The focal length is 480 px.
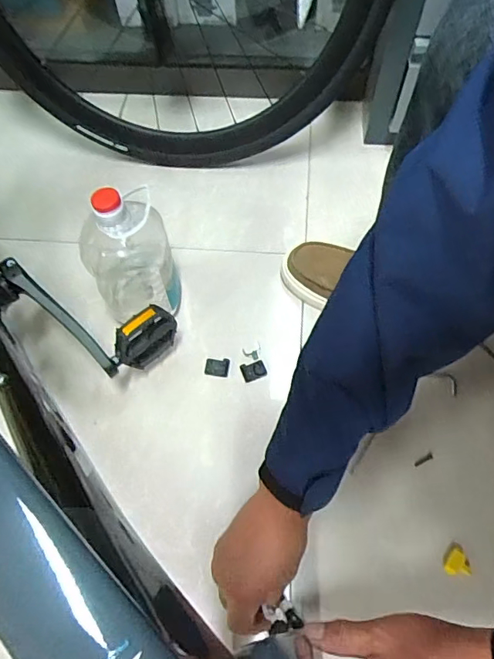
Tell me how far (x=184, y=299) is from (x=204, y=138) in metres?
0.31

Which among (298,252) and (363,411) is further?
(298,252)

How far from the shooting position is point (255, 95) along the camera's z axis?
977 millimetres

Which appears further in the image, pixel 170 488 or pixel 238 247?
pixel 238 247

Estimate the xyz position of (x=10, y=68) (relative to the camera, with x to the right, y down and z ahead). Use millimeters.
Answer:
(-381, -421, 776)

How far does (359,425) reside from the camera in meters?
0.41

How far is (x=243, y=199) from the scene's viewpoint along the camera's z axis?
0.87 metres

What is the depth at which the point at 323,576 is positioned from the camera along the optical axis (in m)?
0.59

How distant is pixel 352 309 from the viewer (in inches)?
14.41

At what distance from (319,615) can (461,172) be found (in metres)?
0.54

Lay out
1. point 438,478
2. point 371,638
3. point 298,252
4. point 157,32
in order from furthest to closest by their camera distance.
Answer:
point 157,32, point 298,252, point 438,478, point 371,638

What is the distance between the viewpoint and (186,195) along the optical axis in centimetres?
86.7

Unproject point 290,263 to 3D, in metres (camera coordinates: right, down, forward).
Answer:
(0.068, -0.103, 0.753)

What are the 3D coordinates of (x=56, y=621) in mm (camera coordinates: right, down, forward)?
(-66, 101, 166)

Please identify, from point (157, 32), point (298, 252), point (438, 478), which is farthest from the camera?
point (157, 32)

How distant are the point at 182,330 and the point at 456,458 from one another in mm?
436

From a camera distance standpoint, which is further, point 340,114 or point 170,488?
point 340,114

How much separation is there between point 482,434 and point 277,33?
82.3 centimetres

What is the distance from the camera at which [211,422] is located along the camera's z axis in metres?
0.70

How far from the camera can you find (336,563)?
589 mm

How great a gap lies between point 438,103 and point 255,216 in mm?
510

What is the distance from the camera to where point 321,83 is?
768 mm

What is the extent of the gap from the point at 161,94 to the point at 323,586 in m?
0.91
